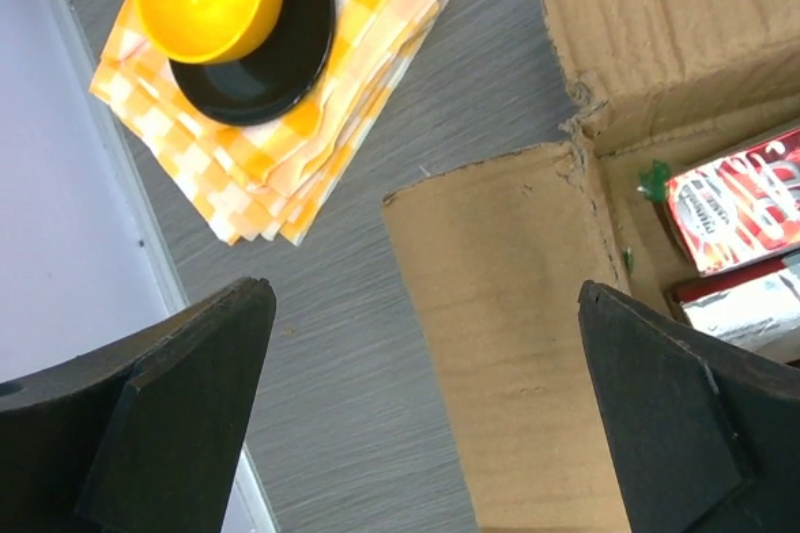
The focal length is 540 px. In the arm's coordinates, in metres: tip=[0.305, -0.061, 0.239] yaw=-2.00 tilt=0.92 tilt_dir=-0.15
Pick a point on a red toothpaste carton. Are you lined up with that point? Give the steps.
Red toothpaste carton: at (766, 199)
Where the gripper would land if lowered straight down: (476, 273)
Gap right in the picture: about 0.122 m
Gap up in the picture: about 0.032 m
Picture right, in the arm's axes = (cos(yaw), sin(yaw)) = (cos(-2.00), sin(-2.00)) = (-0.416, -0.909)
Picture up, in the arm's axes = (-sin(yaw), cos(yaw)) = (0.909, -0.416)
Move = gap right * picture right + gap up * picture up = 0.122 * (-0.416, -0.909) + 0.032 * (0.909, -0.416) = (-0.022, -0.124) m
Goal = tip + move = (0.305, -0.061) + (-0.022, -0.124) = (0.283, -0.185) m
Length of the move = sqrt((-0.022)^2 + (-0.124)^2) = 0.126 m
Lined up (within 0.02 m)? 0.126 >= 0.02, so no
